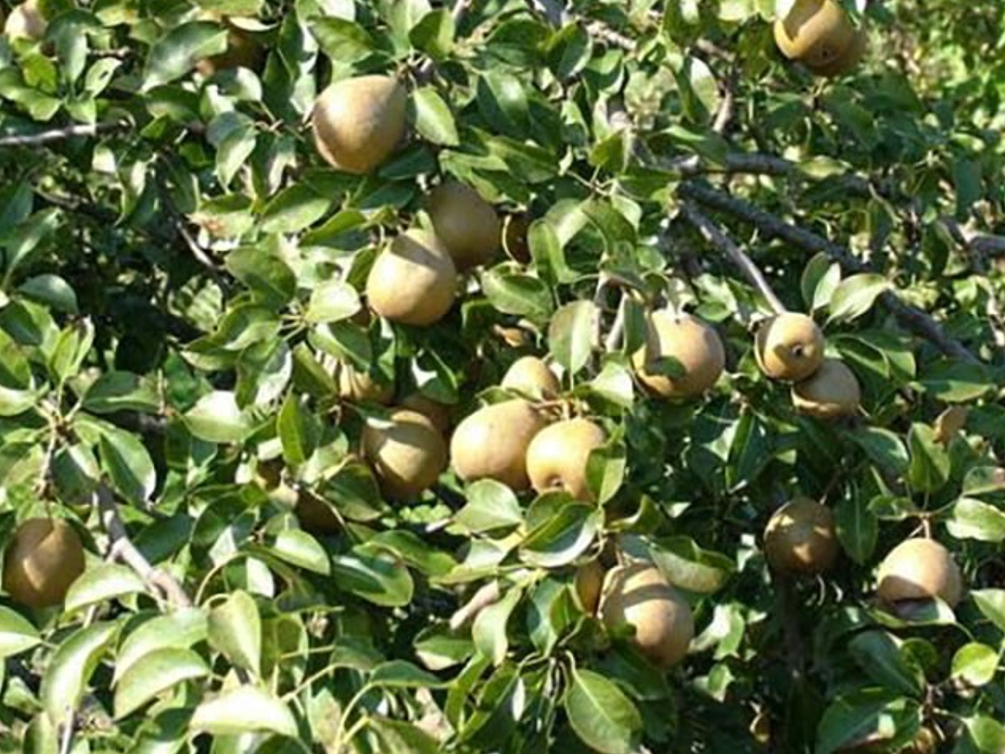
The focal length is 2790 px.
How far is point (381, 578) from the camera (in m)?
1.969
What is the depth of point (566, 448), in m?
1.922
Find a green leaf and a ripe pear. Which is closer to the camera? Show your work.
Green leaf: at (243, 713), depth ≈ 171.3 cm
Ripe pear: at (648, 611), depth ≈ 190.5 cm
Comparison: 171.3 < 190.5
Closer: green leaf
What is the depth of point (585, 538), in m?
1.862
